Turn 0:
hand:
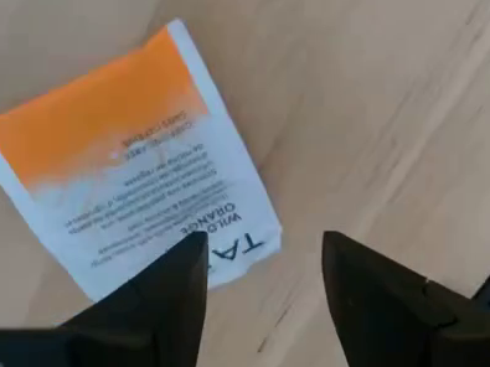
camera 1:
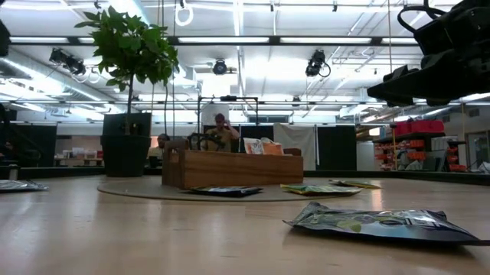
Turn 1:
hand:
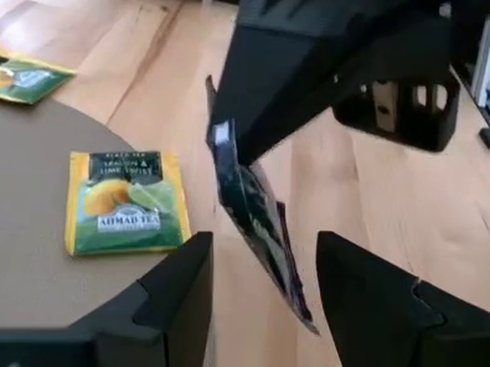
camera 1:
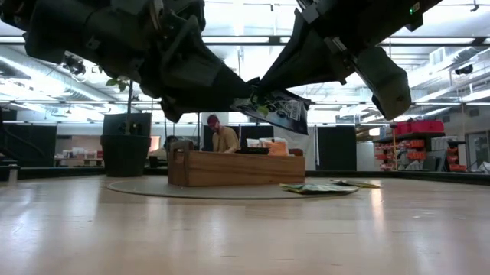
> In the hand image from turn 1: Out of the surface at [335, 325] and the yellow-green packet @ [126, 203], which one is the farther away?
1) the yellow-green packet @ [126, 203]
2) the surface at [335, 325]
1
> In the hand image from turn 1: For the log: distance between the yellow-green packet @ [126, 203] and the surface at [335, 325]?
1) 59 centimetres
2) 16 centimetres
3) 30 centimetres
2
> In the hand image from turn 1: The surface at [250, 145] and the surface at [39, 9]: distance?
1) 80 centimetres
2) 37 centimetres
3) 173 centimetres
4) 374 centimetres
2
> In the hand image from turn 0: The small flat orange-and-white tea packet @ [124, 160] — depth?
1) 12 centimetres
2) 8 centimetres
1
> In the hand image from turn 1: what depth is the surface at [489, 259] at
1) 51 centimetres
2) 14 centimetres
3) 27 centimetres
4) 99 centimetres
3
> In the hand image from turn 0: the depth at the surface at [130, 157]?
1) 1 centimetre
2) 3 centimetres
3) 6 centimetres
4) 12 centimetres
4
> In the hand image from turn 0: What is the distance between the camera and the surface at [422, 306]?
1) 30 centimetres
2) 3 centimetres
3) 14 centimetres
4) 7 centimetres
4
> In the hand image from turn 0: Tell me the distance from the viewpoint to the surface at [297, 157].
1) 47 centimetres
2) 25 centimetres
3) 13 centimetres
3
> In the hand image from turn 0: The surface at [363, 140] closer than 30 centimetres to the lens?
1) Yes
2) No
1
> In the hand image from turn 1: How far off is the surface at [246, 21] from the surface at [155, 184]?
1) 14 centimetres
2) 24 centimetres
1
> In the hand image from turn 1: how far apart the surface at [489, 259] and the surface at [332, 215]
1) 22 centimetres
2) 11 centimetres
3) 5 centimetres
2
